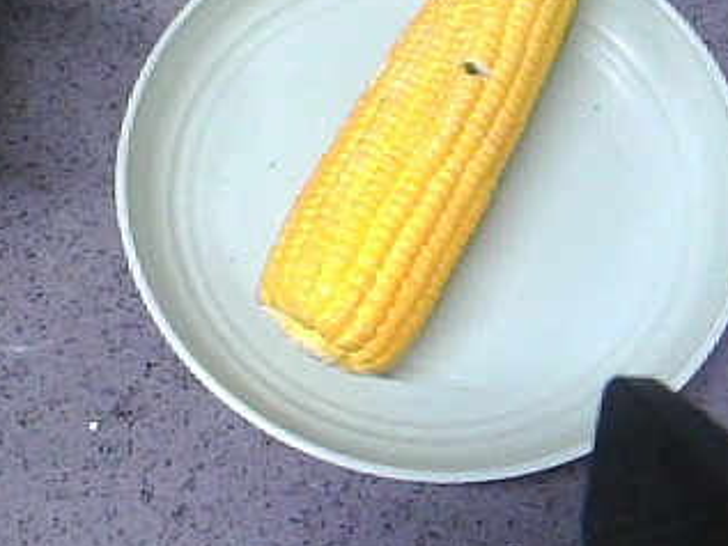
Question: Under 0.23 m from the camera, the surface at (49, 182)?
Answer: no

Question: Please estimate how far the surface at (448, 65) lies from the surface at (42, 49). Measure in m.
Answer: around 0.155 m

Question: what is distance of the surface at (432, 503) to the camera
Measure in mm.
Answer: around 348 mm

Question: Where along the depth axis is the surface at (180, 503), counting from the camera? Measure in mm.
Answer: around 346 mm

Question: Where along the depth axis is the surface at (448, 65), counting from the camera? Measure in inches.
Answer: around 13.2 in

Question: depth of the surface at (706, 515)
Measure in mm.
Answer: around 98 mm

